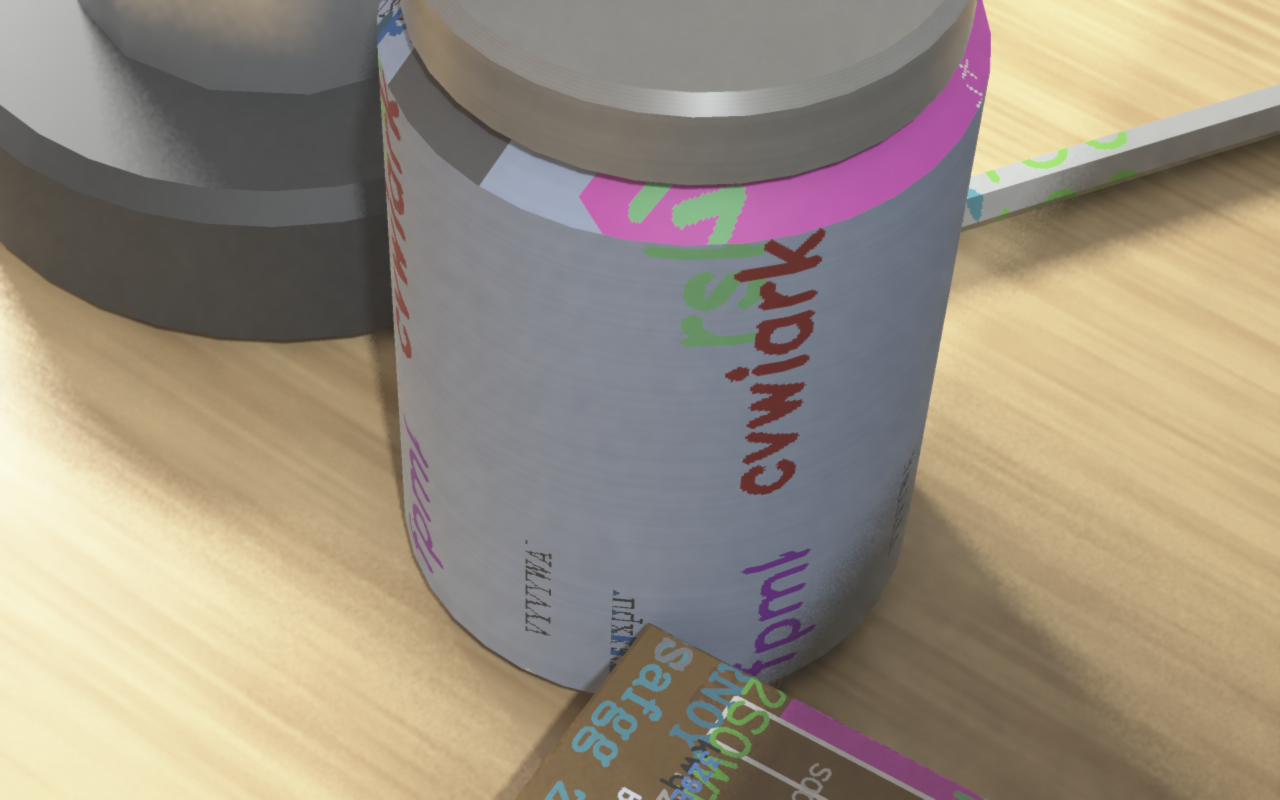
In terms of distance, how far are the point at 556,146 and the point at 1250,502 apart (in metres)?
0.165

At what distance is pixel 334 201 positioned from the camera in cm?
41.0

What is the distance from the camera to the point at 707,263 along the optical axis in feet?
1.020

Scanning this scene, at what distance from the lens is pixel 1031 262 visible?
1.485ft

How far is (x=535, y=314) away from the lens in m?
0.325

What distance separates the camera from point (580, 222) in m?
0.309

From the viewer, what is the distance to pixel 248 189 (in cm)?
40.9

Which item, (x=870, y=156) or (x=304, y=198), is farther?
(x=304, y=198)

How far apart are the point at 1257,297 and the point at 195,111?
18.5 cm

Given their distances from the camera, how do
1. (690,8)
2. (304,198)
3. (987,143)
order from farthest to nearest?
(987,143), (304,198), (690,8)

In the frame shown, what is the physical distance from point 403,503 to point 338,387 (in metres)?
0.027

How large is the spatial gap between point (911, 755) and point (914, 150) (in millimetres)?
109

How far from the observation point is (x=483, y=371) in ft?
1.115

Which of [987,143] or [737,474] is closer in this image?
[737,474]

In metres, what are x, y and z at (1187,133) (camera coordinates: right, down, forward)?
(0.099, -0.048, 0.463)

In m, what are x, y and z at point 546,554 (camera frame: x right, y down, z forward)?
(-0.013, 0.022, 0.361)

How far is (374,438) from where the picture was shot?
42.2 cm

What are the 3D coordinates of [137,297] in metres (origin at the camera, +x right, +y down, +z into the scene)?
(-0.084, -0.017, 0.427)

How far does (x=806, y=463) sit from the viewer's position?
13.66 inches

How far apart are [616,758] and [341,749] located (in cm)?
5.3

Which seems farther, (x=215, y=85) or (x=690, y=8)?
(x=215, y=85)

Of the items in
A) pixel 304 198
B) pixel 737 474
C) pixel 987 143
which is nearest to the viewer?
pixel 737 474

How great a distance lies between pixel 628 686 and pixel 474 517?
0.109 feet
